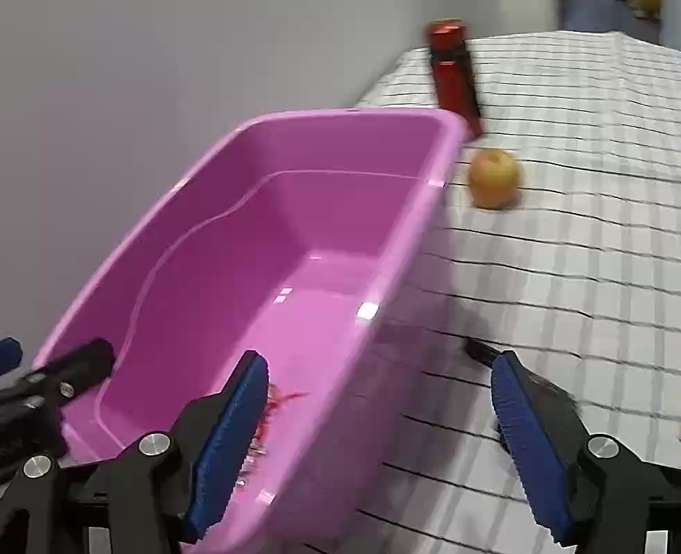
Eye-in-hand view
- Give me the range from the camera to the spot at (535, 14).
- 165.7 cm
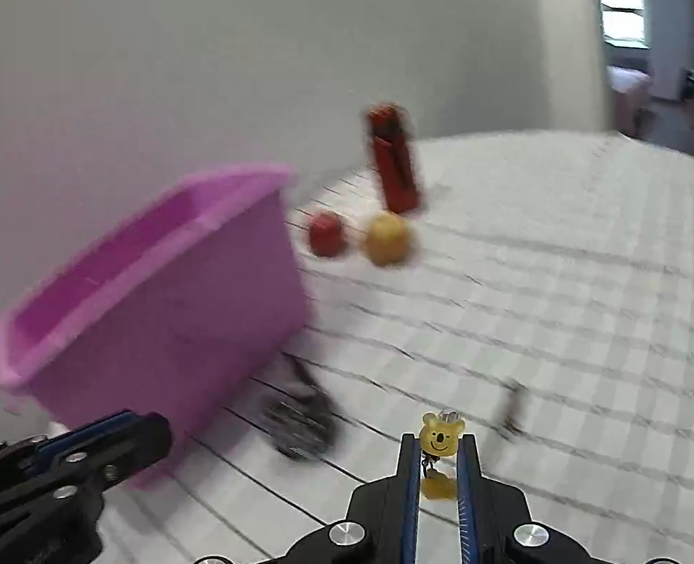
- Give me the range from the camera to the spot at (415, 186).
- 70.7 cm
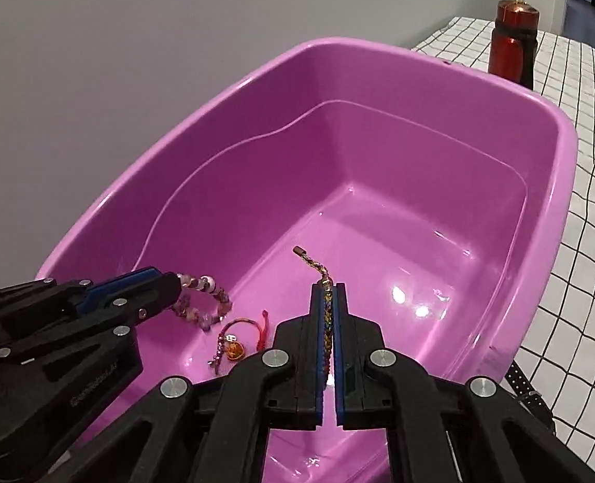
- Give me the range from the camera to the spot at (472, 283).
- 28.2 cm
